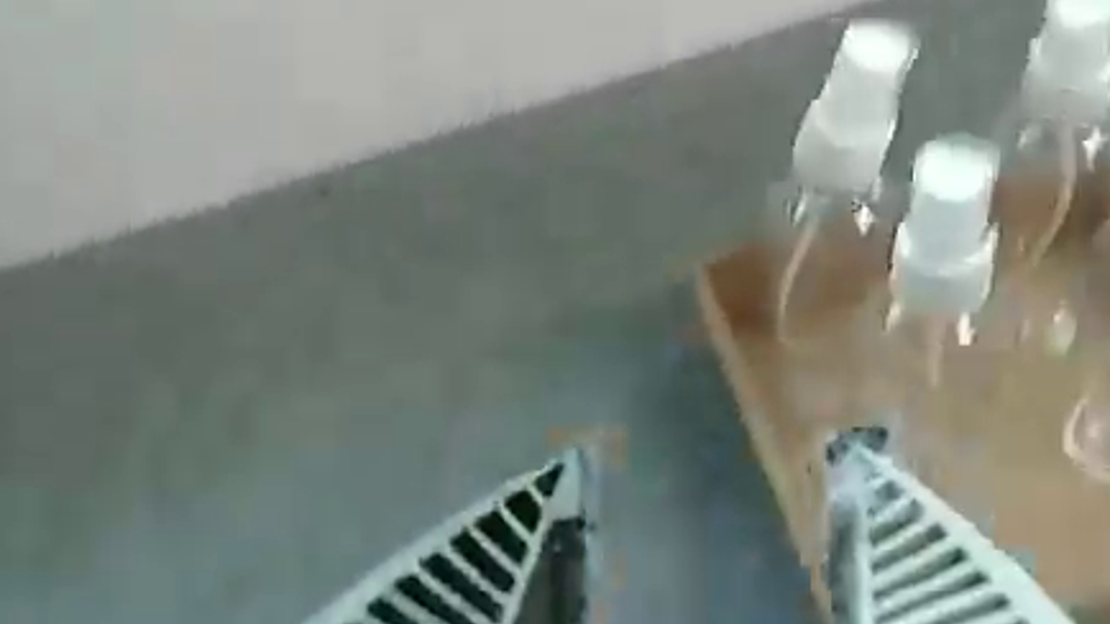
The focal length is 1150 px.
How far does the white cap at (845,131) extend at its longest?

Best guess, 4.4 cm.

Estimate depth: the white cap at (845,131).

Its depth is about 28.5 cm.

